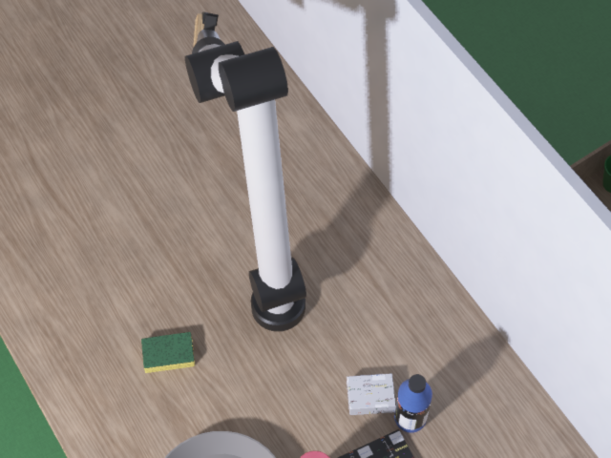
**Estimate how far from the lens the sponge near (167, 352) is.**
approx. 2.21 metres

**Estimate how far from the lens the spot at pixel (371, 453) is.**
approx. 2.13 metres

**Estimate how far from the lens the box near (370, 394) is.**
approx. 2.17 metres

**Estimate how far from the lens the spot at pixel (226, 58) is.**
approx. 1.84 metres

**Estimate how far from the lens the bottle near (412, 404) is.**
approx. 2.06 metres

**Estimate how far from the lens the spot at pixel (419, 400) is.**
approx. 2.06 metres

